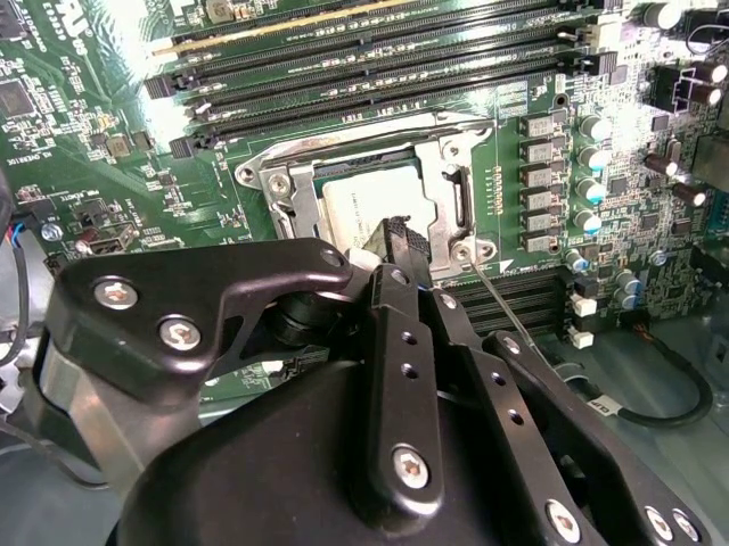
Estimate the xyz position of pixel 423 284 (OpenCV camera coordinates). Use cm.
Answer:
(1.9, 0.5, 14.0)

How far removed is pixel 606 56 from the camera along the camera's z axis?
0.147 metres

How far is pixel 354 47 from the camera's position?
15.7 cm

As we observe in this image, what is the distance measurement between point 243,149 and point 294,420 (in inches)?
5.09

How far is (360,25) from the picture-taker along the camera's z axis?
0.154 meters

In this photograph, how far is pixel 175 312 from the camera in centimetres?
7.7

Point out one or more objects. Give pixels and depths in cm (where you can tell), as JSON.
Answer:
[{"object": "thin wire lever", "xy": [506, 307]}, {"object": "socket", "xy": [275, 187], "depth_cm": 17.8}]

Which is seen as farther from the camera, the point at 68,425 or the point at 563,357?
the point at 563,357

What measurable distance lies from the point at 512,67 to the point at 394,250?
0.268ft

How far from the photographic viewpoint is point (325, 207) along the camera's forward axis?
183mm

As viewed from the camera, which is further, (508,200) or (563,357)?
(563,357)

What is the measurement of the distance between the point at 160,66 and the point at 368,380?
0.140m

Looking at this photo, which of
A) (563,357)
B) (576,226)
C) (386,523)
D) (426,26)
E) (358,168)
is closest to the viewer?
(386,523)

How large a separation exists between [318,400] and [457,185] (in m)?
0.127

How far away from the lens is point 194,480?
5.7 centimetres

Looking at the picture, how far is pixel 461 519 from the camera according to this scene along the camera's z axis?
69mm

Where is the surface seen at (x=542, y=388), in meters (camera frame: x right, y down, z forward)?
(0.042, 0.028, 0.106)

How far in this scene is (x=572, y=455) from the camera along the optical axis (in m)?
0.096
